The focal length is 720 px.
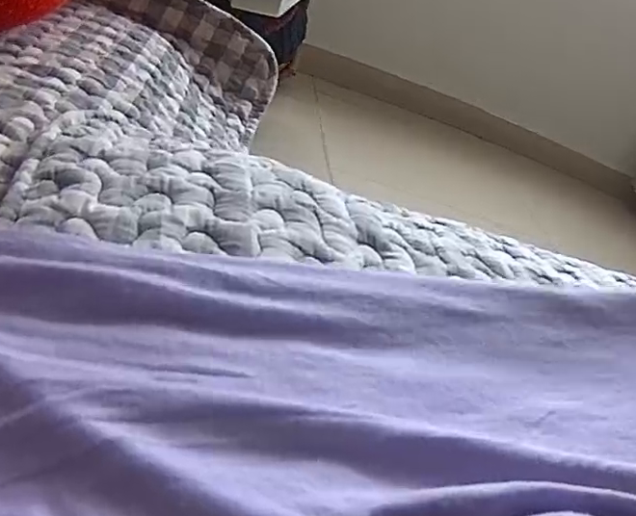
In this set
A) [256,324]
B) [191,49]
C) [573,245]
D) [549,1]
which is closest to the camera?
[256,324]

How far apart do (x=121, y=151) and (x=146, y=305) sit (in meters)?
0.115

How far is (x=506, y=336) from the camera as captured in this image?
0.285 m

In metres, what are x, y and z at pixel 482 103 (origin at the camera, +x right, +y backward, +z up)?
(0.516, -2.277, 0.515)

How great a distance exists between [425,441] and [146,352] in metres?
0.083

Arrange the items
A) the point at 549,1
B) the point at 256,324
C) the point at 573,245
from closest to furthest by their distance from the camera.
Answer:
the point at 256,324 → the point at 573,245 → the point at 549,1

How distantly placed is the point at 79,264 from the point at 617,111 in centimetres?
241.3

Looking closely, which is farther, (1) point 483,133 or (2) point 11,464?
(1) point 483,133

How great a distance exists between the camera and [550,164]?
7.769 ft

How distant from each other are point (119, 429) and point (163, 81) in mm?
403

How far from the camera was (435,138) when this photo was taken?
6.911 ft

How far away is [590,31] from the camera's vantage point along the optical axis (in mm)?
2168

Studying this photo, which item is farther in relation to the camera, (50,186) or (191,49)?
(191,49)

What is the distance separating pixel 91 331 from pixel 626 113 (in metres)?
2.444

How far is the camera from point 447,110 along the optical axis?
7.435 ft

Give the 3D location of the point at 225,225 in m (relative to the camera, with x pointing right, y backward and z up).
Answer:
(-0.035, -0.273, 0.013)

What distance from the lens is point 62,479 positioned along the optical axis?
0.150 m

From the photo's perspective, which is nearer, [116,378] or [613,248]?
[116,378]

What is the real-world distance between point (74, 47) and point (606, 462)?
0.427 m

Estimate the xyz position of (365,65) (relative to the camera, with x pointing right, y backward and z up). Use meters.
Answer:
(0.132, -2.191, 0.601)

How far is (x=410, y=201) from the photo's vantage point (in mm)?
1580

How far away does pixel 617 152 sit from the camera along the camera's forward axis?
2384 mm

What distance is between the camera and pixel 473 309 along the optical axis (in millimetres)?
292
